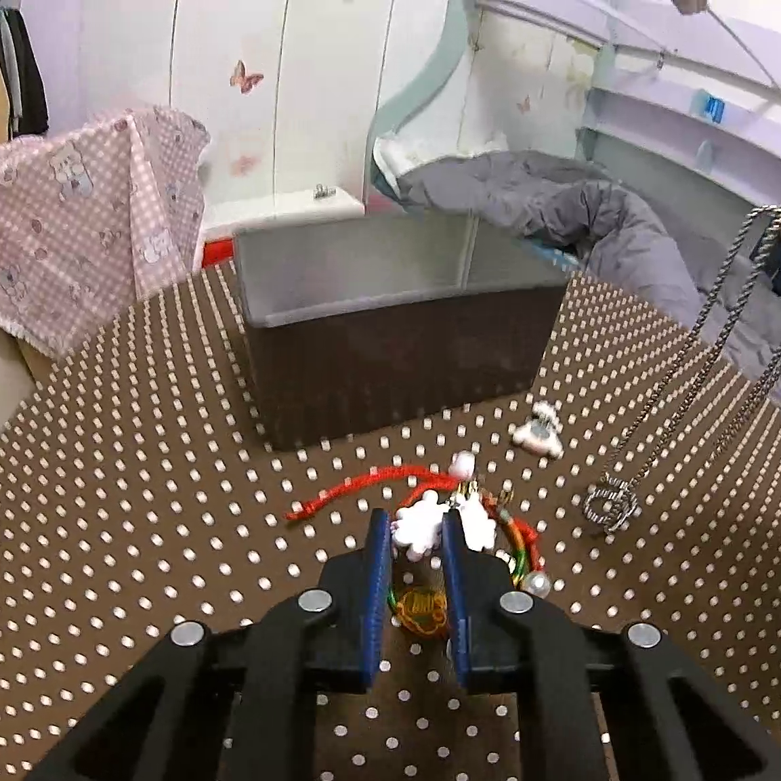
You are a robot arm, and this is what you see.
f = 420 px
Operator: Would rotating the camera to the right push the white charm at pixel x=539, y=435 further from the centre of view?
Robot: no
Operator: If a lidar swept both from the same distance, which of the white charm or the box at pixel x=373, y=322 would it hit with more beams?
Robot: the box
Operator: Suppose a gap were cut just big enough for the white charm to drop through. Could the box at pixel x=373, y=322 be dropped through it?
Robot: no
